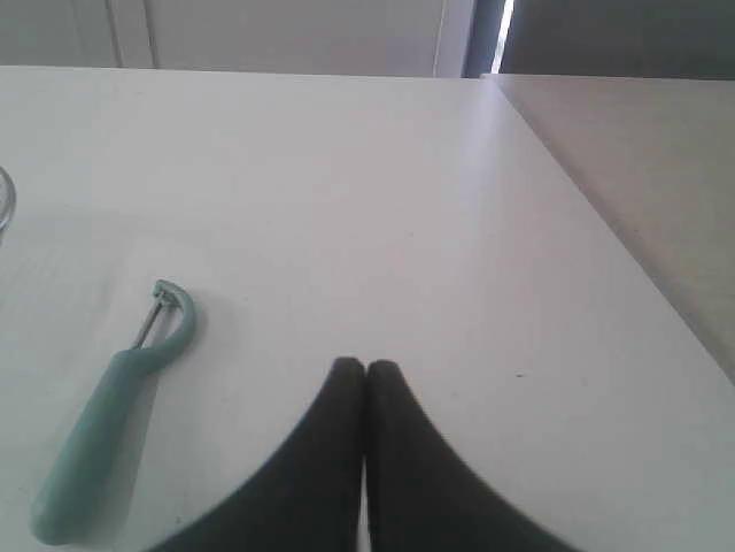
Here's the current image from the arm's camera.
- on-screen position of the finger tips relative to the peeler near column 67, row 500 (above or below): above
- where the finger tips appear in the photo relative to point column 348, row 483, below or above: above
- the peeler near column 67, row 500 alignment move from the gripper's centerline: left 120mm, down 105mm
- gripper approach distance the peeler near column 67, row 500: 83mm
